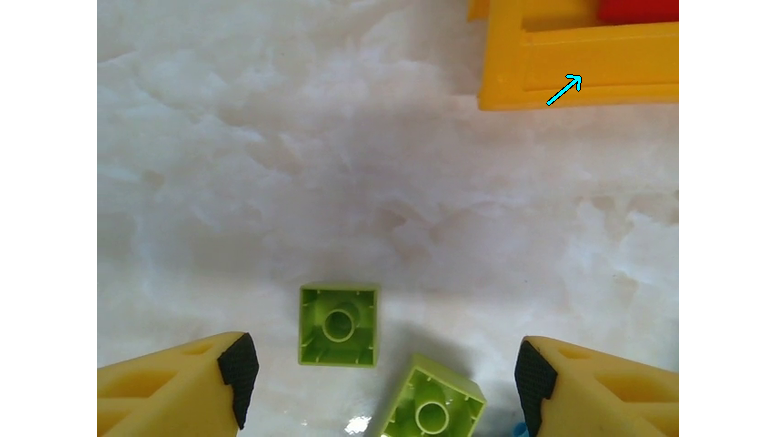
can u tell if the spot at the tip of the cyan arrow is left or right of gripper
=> right
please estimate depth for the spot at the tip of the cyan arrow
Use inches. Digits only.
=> 5.3
